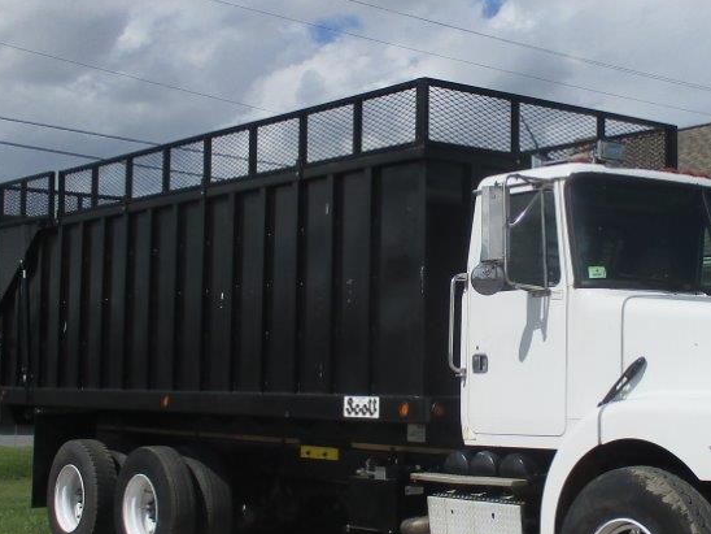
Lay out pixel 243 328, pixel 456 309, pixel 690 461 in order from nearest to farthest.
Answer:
pixel 690 461 < pixel 456 309 < pixel 243 328

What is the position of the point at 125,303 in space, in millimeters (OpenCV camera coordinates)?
(-2049, 329, 12726)

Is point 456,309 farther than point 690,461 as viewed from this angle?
Yes

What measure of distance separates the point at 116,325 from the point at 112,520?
68.2 inches

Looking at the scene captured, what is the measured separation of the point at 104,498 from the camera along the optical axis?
40.9 feet

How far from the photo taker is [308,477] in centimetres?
1091

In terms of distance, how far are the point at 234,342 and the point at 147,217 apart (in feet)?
6.22

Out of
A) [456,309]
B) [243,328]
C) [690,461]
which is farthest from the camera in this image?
[243,328]

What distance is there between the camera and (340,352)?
32.4 feet

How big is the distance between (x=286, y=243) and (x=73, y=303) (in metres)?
3.71

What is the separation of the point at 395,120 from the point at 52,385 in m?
5.72

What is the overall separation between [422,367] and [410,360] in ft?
0.49

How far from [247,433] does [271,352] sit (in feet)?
3.53

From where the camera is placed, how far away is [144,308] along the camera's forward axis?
12.4 meters

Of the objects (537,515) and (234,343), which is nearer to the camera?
(537,515)

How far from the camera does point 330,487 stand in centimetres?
1132

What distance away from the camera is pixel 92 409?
13.4 m

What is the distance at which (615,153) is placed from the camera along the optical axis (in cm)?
857

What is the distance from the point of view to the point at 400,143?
9.51 m

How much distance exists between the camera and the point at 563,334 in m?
8.16

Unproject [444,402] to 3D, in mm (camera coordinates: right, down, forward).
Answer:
(581, 881, 9055)

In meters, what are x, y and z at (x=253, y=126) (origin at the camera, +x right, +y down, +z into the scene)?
(-0.79, -1.10, 11.15)

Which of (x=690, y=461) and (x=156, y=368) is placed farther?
(x=156, y=368)
